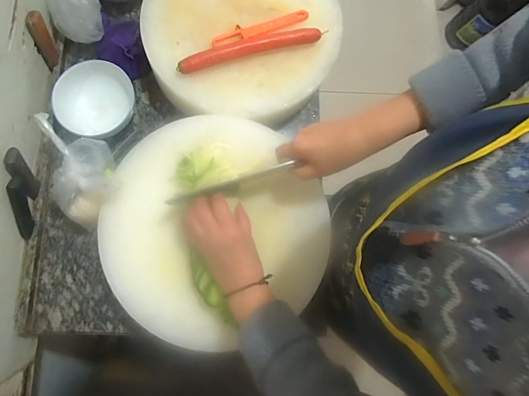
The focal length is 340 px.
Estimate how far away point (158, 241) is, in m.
0.532
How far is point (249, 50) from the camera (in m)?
0.596
